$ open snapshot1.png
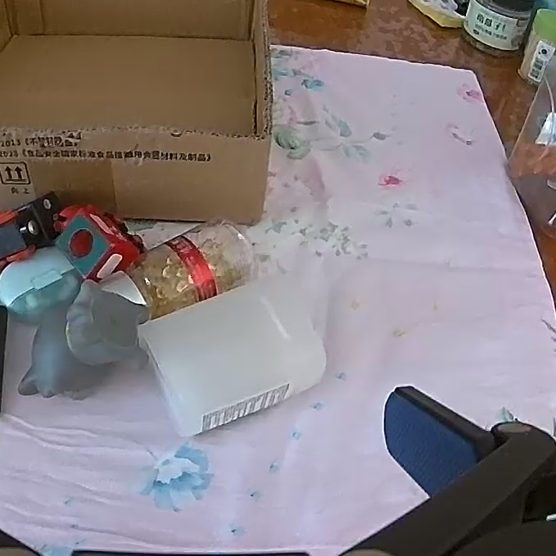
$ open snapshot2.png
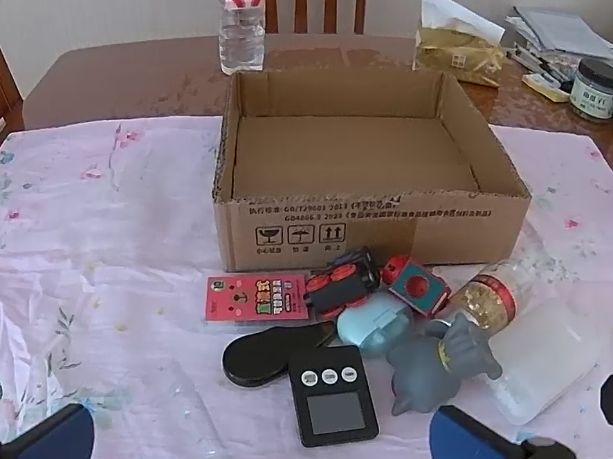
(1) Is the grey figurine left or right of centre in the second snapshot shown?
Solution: Right
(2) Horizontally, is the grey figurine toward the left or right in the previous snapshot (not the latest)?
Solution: Left
